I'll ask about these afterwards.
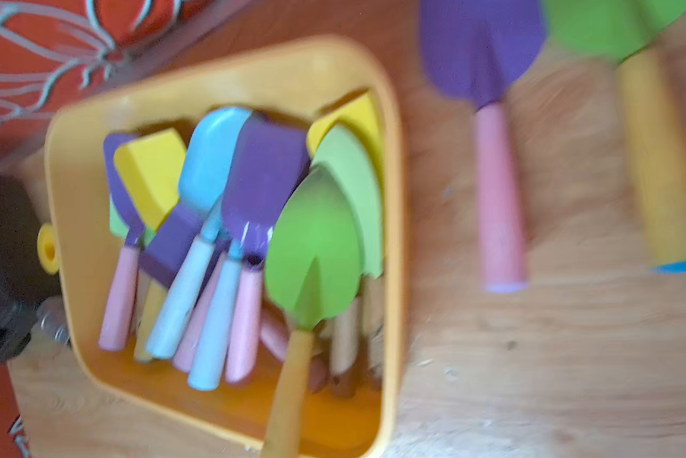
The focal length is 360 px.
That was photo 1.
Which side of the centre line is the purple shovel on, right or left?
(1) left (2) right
2
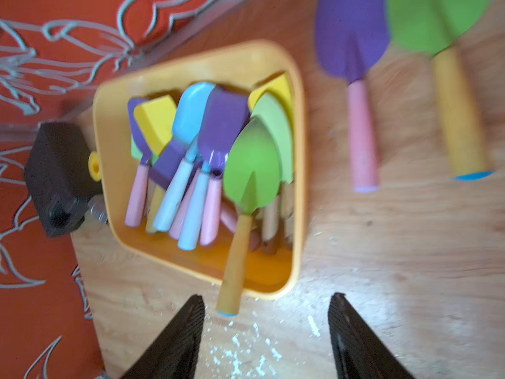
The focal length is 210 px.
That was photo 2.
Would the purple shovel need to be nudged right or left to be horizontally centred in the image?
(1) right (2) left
2
